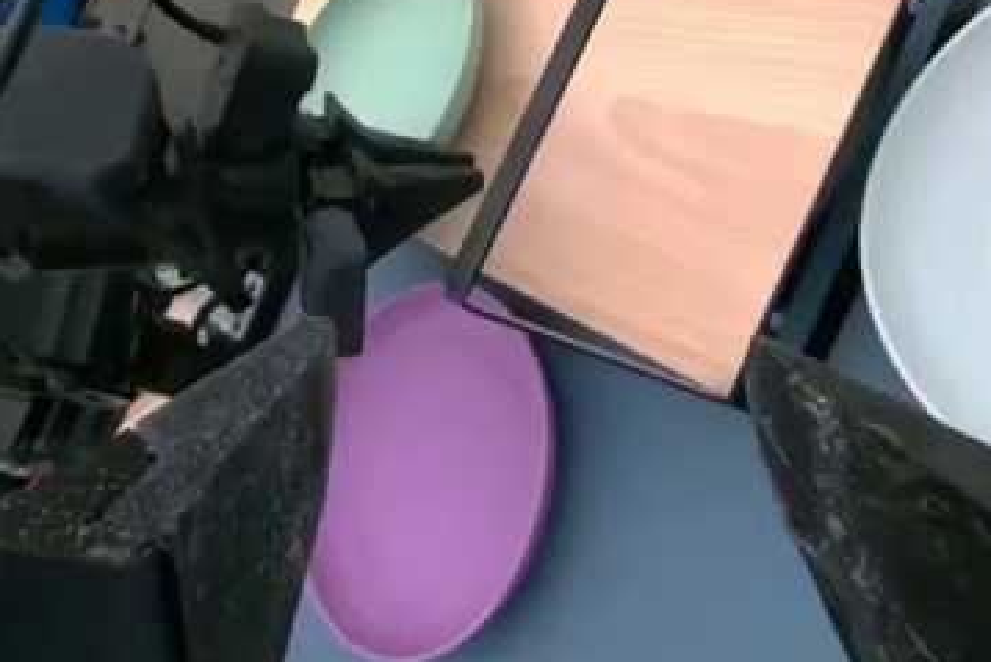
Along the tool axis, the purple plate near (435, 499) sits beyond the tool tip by 28.7 centimeters.
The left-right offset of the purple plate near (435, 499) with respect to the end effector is 1.6 centimeters to the left.
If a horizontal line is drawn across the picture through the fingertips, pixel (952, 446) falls below it.
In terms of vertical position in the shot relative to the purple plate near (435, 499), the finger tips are further up.
